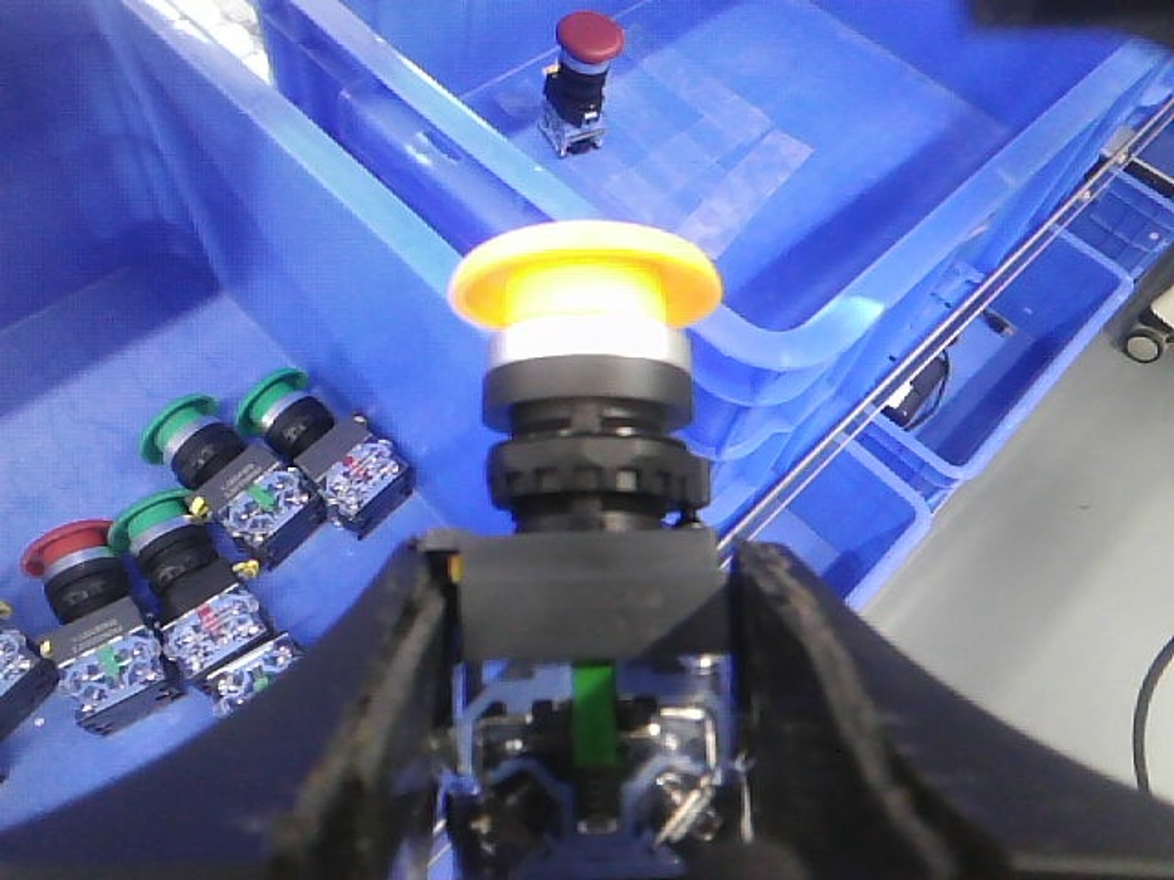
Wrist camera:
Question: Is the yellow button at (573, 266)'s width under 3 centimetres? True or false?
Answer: true

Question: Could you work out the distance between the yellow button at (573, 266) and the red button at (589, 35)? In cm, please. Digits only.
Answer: 43.3

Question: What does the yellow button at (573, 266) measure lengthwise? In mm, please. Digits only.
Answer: 34

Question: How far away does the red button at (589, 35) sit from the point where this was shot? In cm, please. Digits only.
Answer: 50.4

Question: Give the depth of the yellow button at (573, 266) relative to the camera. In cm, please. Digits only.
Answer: 11.4

